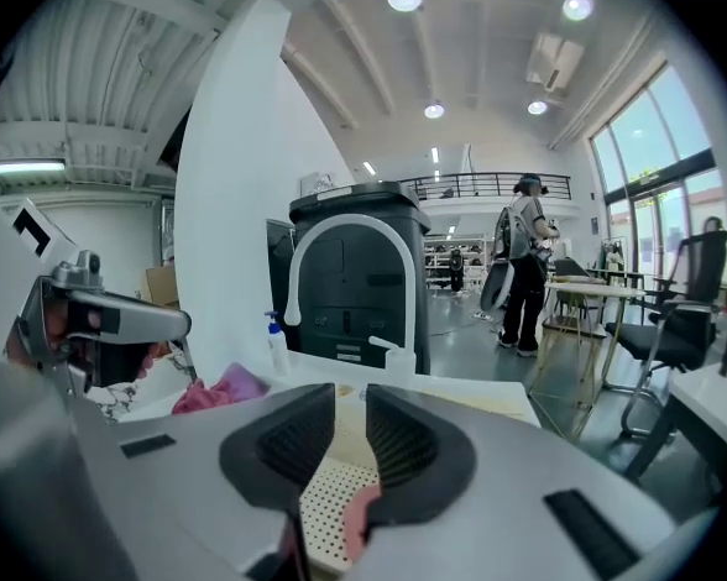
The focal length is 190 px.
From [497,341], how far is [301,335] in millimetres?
1972

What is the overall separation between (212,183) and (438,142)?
6.245 m

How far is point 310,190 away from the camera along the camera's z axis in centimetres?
196.9

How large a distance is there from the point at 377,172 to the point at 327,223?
646.0cm

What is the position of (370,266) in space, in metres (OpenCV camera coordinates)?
(0.024, -0.083, 0.637)

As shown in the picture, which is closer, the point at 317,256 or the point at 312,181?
the point at 317,256

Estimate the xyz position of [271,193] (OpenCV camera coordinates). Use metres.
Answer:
(-0.899, -0.969, 1.609)

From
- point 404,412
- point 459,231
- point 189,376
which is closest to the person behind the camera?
point 404,412

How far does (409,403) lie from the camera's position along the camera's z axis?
7.8 centimetres

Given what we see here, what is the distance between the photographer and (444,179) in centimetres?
511.3

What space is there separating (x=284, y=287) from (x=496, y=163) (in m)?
6.299

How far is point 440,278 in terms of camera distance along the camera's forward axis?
5.138m

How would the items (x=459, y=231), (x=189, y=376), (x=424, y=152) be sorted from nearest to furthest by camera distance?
1. (x=189, y=376)
2. (x=424, y=152)
3. (x=459, y=231)

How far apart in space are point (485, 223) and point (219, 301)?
21.780 ft

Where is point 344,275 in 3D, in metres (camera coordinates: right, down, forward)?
(-0.069, -0.056, 0.666)

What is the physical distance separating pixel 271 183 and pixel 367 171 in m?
4.922

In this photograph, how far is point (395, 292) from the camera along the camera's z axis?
2.066 ft

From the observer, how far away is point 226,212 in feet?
1.393

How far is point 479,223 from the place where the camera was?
5242 millimetres

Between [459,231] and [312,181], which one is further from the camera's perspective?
[459,231]

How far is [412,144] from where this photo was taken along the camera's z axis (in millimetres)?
4660

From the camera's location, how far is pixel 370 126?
449.1 centimetres

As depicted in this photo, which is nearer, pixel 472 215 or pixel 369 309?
pixel 369 309
